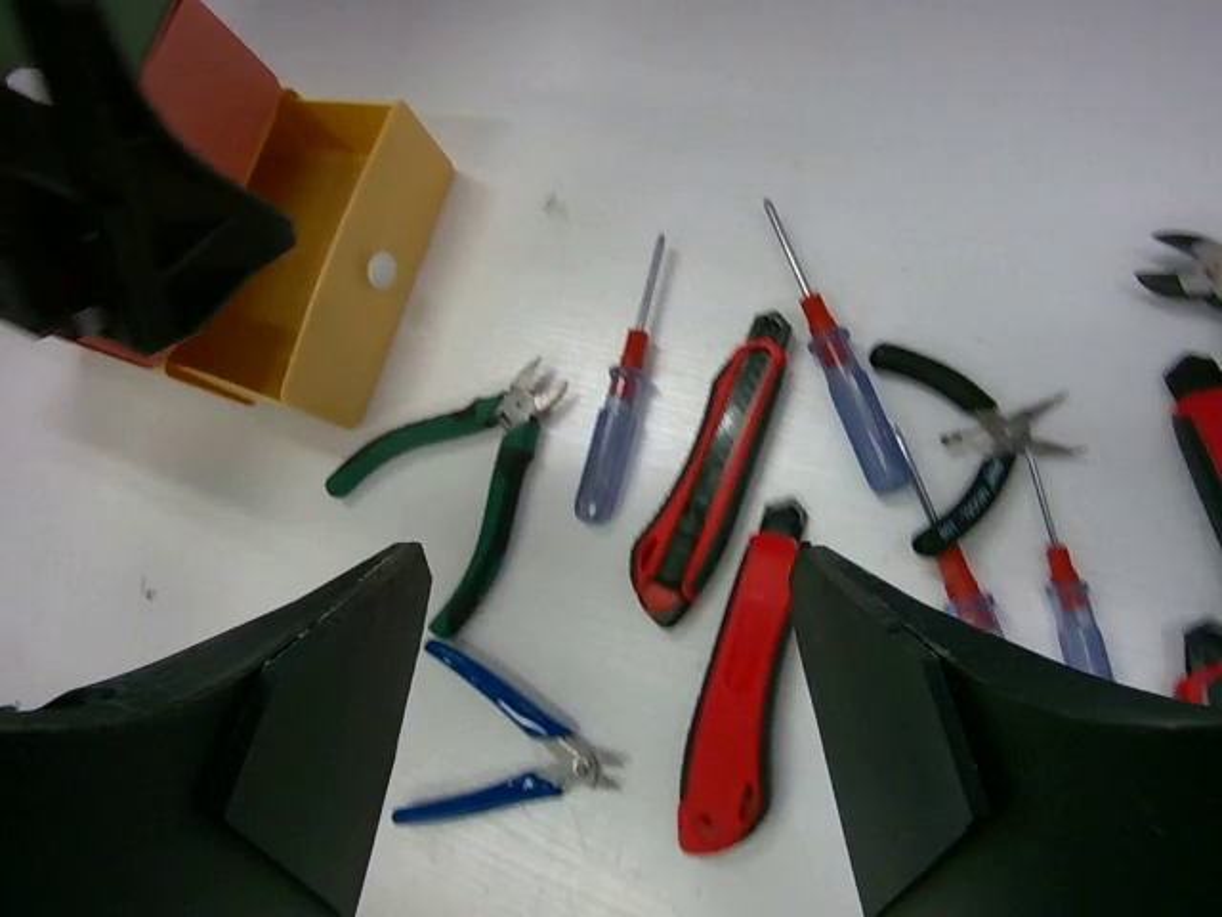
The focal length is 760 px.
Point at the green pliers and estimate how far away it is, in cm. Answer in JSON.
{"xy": [516, 409], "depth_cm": 40.8}
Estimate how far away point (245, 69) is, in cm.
41.6
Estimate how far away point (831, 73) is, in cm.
40.7
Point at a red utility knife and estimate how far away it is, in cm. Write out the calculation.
Position in the image: (722, 791)
Edge pixels: (717, 851), (759, 532)
Size in the image = sqrt((759 - 717)^2 + (851 - 532)^2) = 322 px
True size: about 13.7 cm
Distance from the camera = focal length * true size / size in the image = 760 * 13.7 / 322 = 32.3 cm
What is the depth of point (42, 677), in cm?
49.3
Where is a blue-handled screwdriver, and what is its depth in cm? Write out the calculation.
Position in the image: (613, 438)
Edge pixels: (590, 523), (665, 238)
Size in the image = sqrt((665 - 590)^2 + (523 - 238)^2) = 295 px
True size: about 15.9 cm
Distance from the camera = focal length * true size / size in the image = 760 * 15.9 / 295 = 41.0 cm
